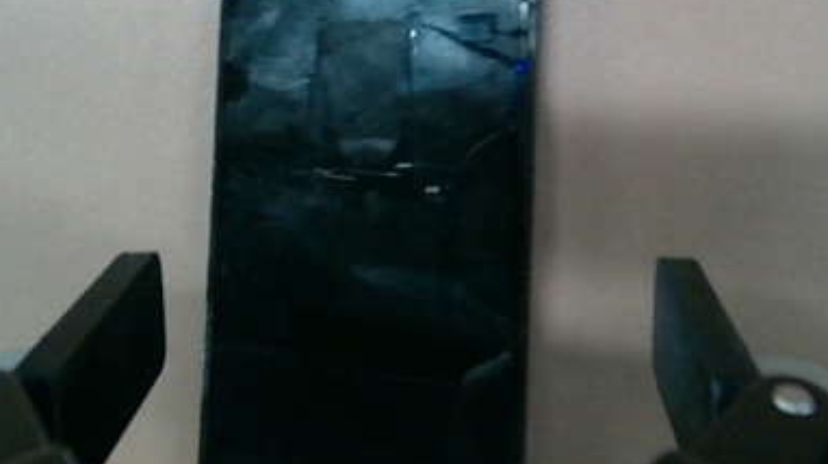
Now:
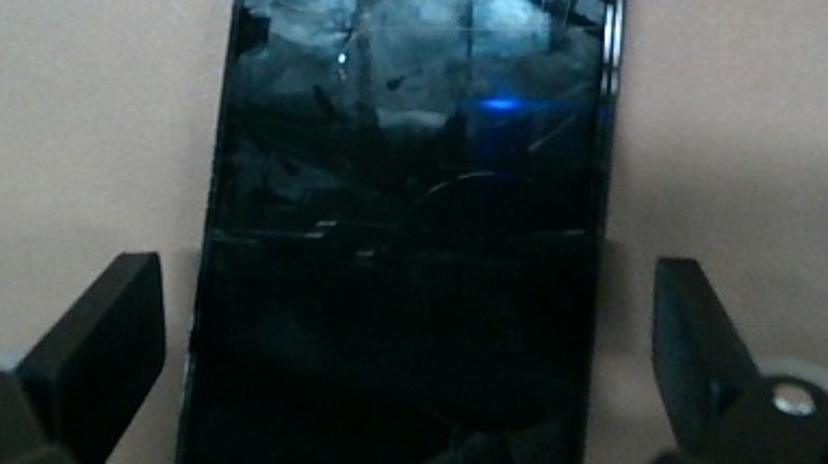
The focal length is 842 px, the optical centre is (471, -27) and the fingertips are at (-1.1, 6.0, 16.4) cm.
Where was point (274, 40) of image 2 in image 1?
[252, 88]
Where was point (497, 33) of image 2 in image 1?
[431, 71]
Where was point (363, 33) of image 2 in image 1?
[323, 77]
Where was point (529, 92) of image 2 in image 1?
[461, 117]
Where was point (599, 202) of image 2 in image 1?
[526, 196]
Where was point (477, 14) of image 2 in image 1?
[415, 55]
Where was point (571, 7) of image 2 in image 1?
[490, 45]
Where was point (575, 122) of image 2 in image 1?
[500, 138]
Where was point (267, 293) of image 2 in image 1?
[263, 293]
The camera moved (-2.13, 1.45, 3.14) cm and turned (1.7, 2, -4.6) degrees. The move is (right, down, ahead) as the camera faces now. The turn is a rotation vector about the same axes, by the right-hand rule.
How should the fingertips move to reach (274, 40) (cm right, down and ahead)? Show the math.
Same point in image 1: (252, 88)
Lens distortion: small
Without the rotation = (252, 88) rotated by (-1.7, -2, 4.6) degrees = (210, 95)
Parallax in x = 210 − 274 = -64 px
Pixels from centre = 210 − 471 = -261 px
Depth = (focal length × move right − pixels from centre × move ahead) ÷ parallax = (842 × (-2.13) − (-261) × 3.14) ÷ (-64) = (-1793.46 − (-819.54)) ÷ (-64) = -973.92 ÷ (-64) = 15.2 cm
Right of the camera = (x − centre x) × depth ÷ focal length = (274 − 471) × 15.2 ÷ 842 = -3.6 cm
Down from the camera = (y − centre y) × depth ÷ focal length = (40 − (-27)) × 15.2 ÷ 842 = 1.2 cm
From the fingertips = (right, down, depth) − fingertips = (-3.6, 1.2, 15.2) − (-1.1, 6.0, 16.4) = (-2.5, -4.8, -1.2) cm
Would the fingertips close on that exact spot? no
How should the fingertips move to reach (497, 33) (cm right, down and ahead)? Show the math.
Same point in image 1: (431, 71)
Lens distortion: small
Without the rotation = (431, 71) rotated by (-1.7, -2, 4.6) degrees = (393, 92)
Parallax in x = 393 − 497 = -104 px
Pixels from centre = 393 − 471 = -78 px
Depth = (focal length × move right − pixels from centre × move ahead) ÷ parallax = (842 × (-2.13) − (-78) × 3.14) ÷ (-104) = (-1793.46 − (-244.92)) ÷ (-104) = -1548.54 ÷ (-104) = 14.9 cm
Right of the camera = (x − centre x) × depth ÷ focal length = (497 − 471) × 14.9 ÷ 842 = 0.5 cm
Down from the camera = (y − centre y) × depth ÷ focal length = (33 − (-27)) × 14.9 ÷ 842 = 1.1 cm
From the fingertips = (right, down, depth) − fingertips = (0.5, 1.1, 14.9) − (-1.1, 6.0, 16.4) = (1.6, -4.9, -1.5) cm
Would the fingertips close on that exact spot? no
